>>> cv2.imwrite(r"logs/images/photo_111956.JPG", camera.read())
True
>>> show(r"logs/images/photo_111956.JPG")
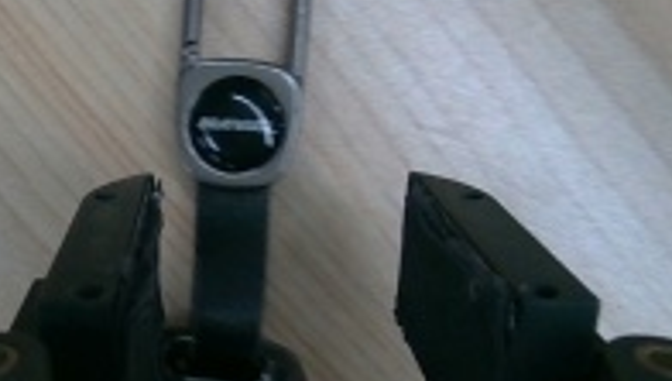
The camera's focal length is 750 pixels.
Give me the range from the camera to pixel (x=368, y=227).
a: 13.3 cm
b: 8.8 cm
a
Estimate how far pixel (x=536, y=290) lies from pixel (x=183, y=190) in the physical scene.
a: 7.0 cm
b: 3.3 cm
a
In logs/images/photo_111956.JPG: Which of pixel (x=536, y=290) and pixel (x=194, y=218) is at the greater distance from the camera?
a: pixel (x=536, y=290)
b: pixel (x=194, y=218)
b
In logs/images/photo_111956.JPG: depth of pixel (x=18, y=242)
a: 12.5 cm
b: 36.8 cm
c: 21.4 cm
a
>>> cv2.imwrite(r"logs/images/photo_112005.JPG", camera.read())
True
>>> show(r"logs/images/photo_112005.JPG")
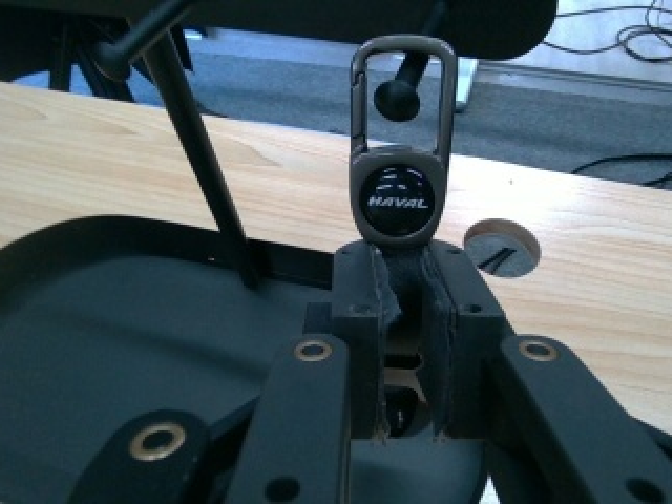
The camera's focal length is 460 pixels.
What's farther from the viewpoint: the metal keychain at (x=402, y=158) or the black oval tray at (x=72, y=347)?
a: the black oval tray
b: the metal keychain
a
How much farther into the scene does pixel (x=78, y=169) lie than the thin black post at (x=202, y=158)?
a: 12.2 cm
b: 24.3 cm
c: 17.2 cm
c
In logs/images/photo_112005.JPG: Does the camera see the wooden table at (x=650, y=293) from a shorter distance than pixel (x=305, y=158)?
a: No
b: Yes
b
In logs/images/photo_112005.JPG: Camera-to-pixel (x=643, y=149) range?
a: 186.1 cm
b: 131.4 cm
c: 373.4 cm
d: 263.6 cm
b
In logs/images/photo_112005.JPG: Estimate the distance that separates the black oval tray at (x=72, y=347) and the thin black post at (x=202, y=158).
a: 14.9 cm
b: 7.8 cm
a
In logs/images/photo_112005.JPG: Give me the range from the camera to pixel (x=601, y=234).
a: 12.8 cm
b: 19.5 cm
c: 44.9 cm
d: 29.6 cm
d
